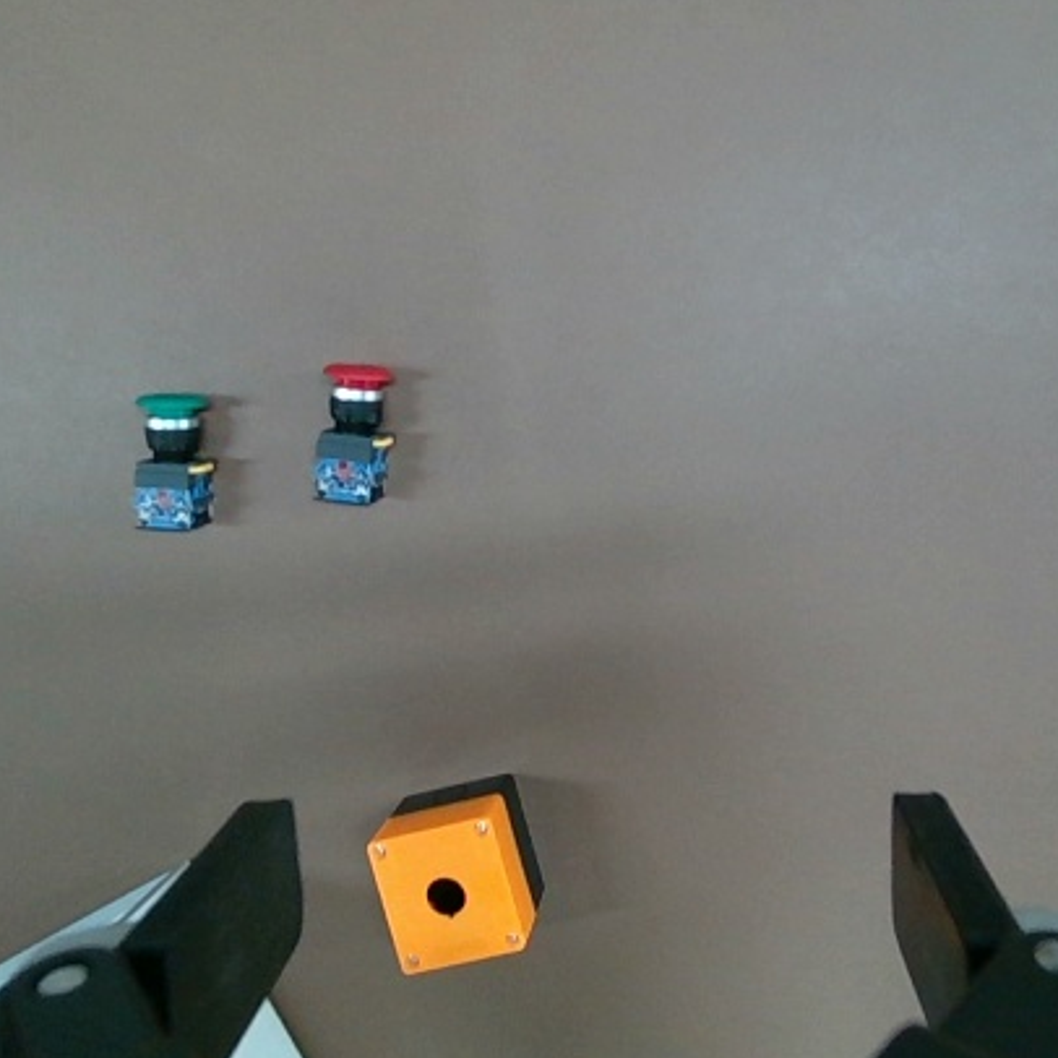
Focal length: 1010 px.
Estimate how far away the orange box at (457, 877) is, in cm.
56.0
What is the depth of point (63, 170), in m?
0.596
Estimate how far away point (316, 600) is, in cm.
60.8
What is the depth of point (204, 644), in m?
0.614
